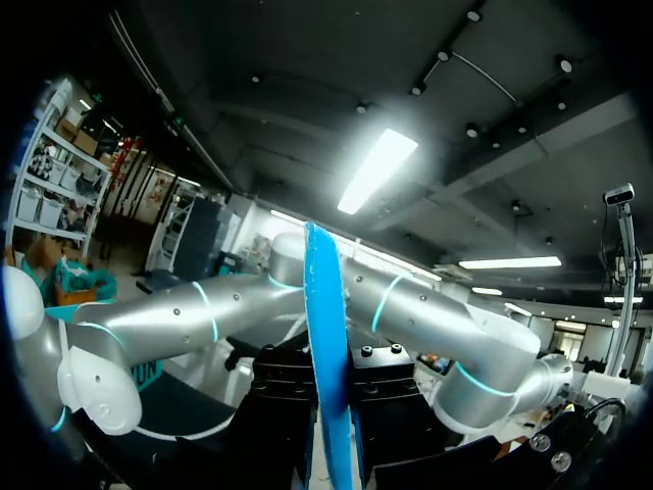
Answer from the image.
**Question:** Which one is farther, camera-wise: the spot at 224,270 or the spot at 238,129?
**Answer:** spot at 238,129

**Question:** Who's closer to the camera, the spot at 509,187 or the spot at 408,80?
**Answer:** spot at 408,80

**Question:** Tell me the distance from the camera to the spot at 479,107. Answer in feet. Number only.
**Answer:** 4.1

**Question:** What's the distance to the spot at 431,138 from the camera position? Answer in feet. Number only.
**Answer:** 6.4

**Question:** Tell me how far into the scene the spot at 427,223 sits, measured from the camera. Answer in feet. Number only.
**Answer:** 11.7

**Question:** Not the pixel distance, the real one: how far is the spot at 479,107 from the spot at 427,223? Answer in feet. Number only.
**Answer:** 8.1

**Question:** how far the spot at 238,129 from the spot at 224,270
Answer in feet. Number only.
**Answer:** 8.9

